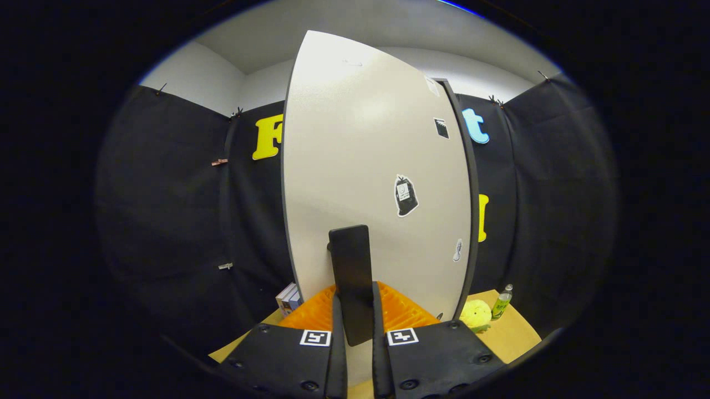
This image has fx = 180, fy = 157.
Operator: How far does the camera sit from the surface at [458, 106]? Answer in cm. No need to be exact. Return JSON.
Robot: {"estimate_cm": 32}
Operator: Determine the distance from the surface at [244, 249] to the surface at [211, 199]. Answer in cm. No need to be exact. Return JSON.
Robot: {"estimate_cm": 36}
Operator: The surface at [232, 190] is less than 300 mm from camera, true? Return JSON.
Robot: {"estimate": false}
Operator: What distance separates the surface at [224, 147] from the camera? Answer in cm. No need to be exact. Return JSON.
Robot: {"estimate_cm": 80}
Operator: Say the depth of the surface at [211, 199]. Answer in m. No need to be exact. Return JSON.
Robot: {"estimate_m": 0.72}
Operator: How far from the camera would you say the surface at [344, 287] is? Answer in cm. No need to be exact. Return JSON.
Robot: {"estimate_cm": 12}
